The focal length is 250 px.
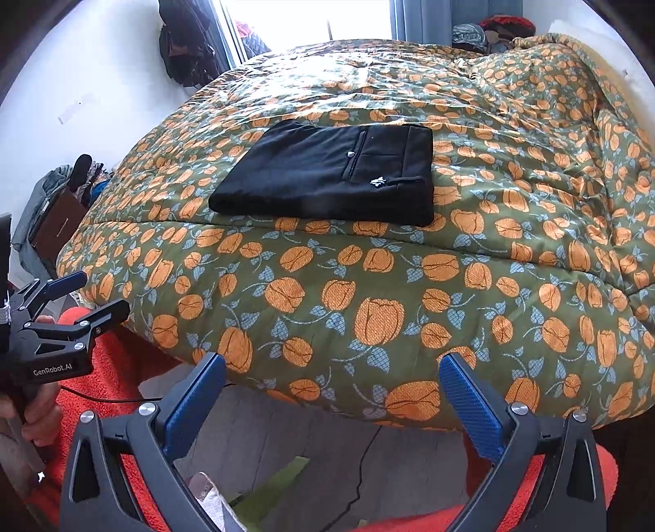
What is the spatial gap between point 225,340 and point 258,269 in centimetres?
9.6

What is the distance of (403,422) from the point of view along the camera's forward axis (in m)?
0.23

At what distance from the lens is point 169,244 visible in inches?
14.08

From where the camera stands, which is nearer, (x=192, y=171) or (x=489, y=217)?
(x=489, y=217)

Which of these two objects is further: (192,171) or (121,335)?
(192,171)

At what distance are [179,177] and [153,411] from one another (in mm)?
586

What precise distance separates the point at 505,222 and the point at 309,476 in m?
0.67

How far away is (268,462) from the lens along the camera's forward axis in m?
0.51

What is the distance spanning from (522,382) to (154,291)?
0.49m

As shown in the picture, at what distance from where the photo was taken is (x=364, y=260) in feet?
0.96

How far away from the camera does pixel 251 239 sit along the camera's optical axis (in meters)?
0.33

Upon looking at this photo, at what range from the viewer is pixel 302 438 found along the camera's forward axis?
538 millimetres

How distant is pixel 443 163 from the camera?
37.5 centimetres

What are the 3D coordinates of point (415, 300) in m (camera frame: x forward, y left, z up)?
(0.258, -0.089, -0.021)

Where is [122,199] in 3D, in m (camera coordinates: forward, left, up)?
(0.498, 0.593, 0.233)

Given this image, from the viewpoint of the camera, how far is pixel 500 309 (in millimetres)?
231

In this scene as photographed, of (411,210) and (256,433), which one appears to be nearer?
(411,210)
